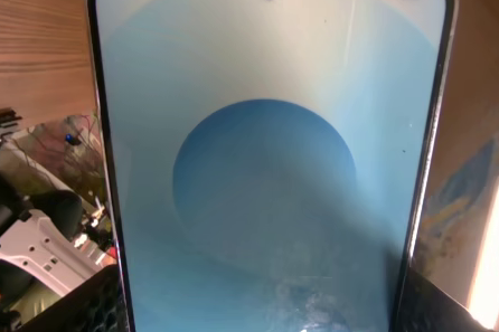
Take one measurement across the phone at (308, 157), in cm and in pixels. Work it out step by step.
Real size ≈ 7.0 cm
Opposite edges: (106, 157), (427, 157)
Apparent size = 427 − 106 = 321 px
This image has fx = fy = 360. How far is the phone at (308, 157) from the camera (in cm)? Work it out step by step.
Depth = focal length × real size / apparent size = 360 × 7.0 / 321 = 7.9 cm
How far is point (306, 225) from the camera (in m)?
0.085
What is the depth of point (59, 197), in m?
1.804
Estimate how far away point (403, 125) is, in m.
0.077
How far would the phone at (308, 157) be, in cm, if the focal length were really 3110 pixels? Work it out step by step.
Depth = focal length × real size / apparent size = 3110 × 7.0 / 321 = 67.8 cm
